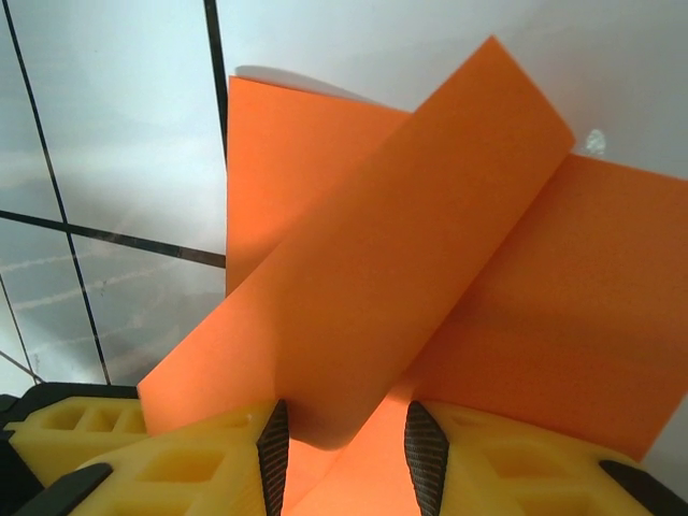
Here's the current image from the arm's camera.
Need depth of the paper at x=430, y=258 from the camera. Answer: About 2.7 inches.
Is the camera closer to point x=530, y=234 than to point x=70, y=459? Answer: Yep
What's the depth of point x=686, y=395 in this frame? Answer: I'd estimate 2.4 inches.
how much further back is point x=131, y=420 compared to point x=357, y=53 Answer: About 2.3 inches.
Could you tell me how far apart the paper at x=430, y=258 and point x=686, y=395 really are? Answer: Close to 1.6 inches.
